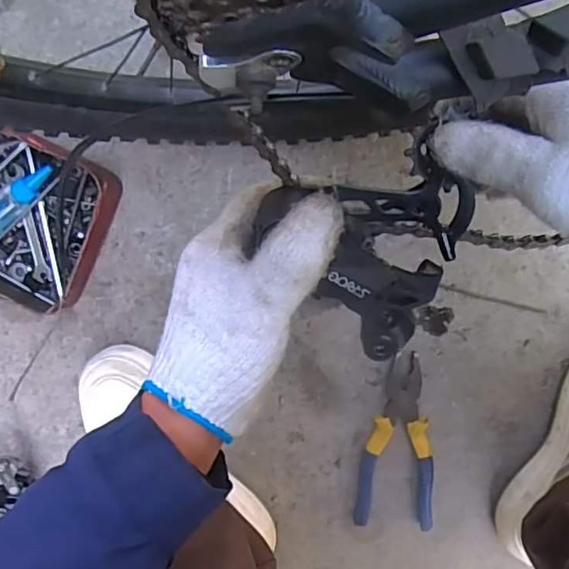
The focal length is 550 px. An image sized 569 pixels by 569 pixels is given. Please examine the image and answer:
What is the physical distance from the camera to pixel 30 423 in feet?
1.984

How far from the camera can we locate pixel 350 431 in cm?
59.6

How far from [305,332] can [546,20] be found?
418mm

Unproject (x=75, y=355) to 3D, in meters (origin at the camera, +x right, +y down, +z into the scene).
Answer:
(-0.225, 0.076, 0.594)

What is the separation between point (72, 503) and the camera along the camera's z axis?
265 mm

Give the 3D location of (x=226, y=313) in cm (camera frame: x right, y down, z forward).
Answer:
(-2.9, 1.4, 27.1)

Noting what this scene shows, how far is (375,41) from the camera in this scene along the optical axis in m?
0.163

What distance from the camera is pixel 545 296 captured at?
0.566 m

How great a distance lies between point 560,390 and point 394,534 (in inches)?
9.25

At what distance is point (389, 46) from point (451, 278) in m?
0.430

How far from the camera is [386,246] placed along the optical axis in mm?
572

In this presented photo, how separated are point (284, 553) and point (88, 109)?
493 millimetres

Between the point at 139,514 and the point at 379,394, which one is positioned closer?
the point at 139,514

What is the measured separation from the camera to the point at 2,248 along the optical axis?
56.7 centimetres

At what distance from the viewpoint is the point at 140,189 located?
0.565m

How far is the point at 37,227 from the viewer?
1.816ft

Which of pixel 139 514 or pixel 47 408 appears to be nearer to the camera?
pixel 139 514

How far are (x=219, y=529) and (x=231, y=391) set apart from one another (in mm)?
174

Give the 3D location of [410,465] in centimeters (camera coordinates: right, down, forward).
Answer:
(13.4, 19.3, 58.9)

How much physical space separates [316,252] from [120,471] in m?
0.141

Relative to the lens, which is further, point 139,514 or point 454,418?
point 454,418
